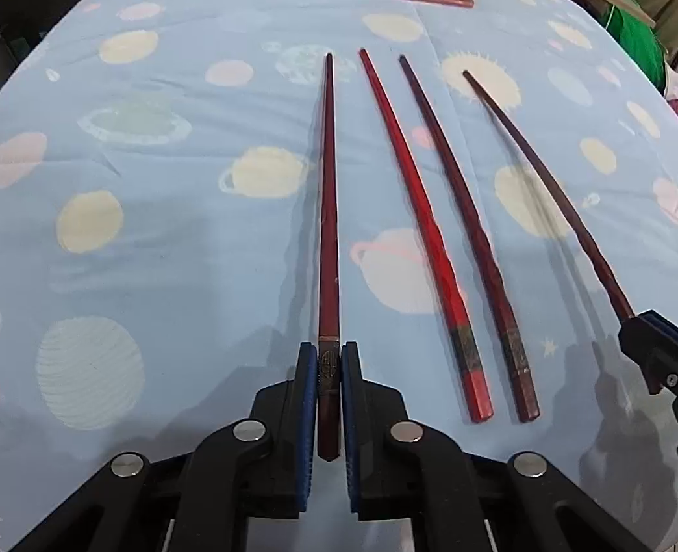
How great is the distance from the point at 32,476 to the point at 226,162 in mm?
168

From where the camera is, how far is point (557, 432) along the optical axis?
14.5cm

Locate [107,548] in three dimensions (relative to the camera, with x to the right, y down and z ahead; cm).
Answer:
(-3.4, 4.2, 4.2)

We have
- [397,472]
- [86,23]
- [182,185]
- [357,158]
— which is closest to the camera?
[397,472]

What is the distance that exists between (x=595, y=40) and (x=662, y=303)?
0.386 m

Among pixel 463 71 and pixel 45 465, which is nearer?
pixel 45 465

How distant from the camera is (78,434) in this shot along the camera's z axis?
0.118 m

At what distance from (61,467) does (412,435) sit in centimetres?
13.0

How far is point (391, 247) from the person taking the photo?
176 mm

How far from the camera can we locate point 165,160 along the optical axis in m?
0.180

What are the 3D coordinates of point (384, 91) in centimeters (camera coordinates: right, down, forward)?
(2.9, -11.4, 22.8)

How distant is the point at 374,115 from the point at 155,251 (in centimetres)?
14.1

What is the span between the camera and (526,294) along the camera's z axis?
6.86 inches

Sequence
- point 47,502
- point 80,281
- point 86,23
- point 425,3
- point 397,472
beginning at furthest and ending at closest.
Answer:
point 425,3 > point 86,23 > point 80,281 > point 47,502 > point 397,472

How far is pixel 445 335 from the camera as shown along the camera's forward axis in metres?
0.160

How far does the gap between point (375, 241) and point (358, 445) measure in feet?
0.369

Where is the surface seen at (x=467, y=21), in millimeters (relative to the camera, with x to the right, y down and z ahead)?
(121, -231, 300)

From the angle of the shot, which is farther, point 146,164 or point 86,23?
point 86,23

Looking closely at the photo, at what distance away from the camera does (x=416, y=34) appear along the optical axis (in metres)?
0.272

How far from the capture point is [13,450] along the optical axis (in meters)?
0.107

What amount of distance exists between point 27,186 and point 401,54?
0.254m

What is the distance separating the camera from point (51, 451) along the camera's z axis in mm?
112

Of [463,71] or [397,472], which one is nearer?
[397,472]
